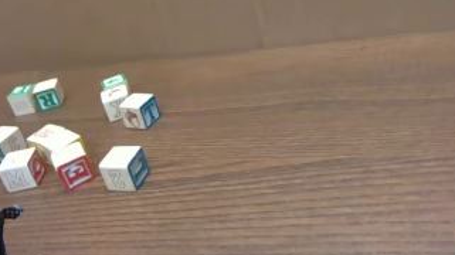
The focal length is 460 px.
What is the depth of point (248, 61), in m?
0.63
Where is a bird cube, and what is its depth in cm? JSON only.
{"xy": [125, 165], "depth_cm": 41.6}
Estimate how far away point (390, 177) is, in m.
0.37
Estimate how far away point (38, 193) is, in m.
0.45
